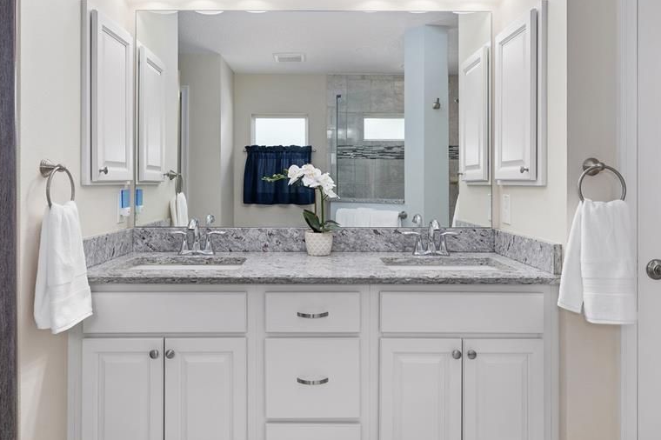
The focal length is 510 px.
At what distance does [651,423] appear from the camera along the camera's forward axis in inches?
71.1

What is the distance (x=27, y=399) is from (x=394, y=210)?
162cm

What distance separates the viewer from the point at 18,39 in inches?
58.7

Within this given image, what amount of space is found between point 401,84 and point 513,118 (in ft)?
1.87

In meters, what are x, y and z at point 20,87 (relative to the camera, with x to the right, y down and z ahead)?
(-0.95, -0.41, 1.50)

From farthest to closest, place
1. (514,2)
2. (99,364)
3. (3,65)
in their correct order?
(514,2) > (99,364) > (3,65)

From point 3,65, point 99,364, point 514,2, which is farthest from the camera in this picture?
point 514,2

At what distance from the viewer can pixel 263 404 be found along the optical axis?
5.99 feet

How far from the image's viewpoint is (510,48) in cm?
208

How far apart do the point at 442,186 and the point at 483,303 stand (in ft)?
2.43

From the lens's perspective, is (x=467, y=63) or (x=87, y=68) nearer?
(x=87, y=68)

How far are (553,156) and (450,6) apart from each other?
966mm

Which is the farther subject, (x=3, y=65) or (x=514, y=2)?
(x=514, y=2)

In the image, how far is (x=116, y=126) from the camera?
81.7 inches

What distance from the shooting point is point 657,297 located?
178cm

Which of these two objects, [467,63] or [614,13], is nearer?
[614,13]

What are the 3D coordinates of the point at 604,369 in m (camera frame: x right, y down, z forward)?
(0.94, 0.51, 1.81)

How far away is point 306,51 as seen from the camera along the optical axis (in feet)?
7.82

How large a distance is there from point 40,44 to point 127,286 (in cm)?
86

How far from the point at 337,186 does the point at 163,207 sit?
2.72ft

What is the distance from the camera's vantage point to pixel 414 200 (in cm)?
242

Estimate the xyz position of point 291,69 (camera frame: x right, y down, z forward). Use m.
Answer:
(-0.19, -0.73, 2.40)

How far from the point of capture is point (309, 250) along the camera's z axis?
2299 mm
